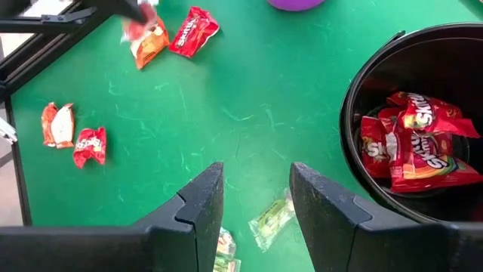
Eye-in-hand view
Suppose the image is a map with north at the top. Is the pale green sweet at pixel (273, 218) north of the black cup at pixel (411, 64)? No.
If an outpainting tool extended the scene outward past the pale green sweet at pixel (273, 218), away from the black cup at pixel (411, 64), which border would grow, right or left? Left.
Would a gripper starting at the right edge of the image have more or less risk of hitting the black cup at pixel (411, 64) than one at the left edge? More.
